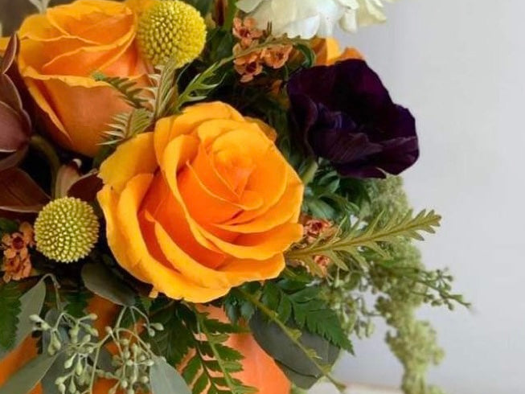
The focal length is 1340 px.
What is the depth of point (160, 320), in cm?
53.6
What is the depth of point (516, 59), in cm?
73.0
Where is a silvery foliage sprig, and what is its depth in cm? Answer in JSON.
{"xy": [85, 374], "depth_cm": 51.9}
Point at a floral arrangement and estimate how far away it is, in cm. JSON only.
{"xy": [162, 203], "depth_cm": 50.0}
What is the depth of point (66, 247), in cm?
50.3
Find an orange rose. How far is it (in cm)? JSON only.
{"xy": [200, 203], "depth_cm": 49.7}
